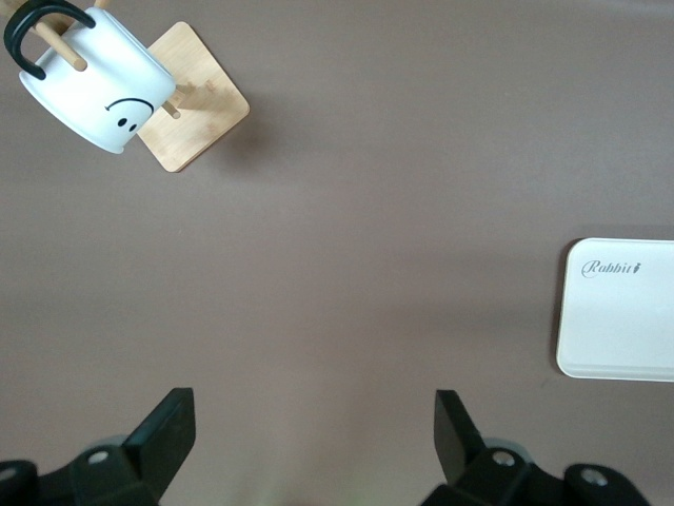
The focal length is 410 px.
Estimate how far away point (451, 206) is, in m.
0.616
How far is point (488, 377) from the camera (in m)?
0.648
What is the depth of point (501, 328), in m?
0.637
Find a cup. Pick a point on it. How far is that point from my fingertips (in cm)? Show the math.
Where the fingertips would meet: pixel (314, 412), depth ≈ 16.4 cm
Cup: pixel (106, 100), depth ≈ 33.6 cm
Ahead = object depth − fingertip depth = 33.6 − 16.4 = 17.2 cm
Right of the fingertips ≈ -18.4 cm
Down from the fingertips ≈ -19.3 cm
Straight-line distance = √(ahead² + right² + down²) = √(17.2² + (-18.4)² + (-19.3)²) = 31.7 cm
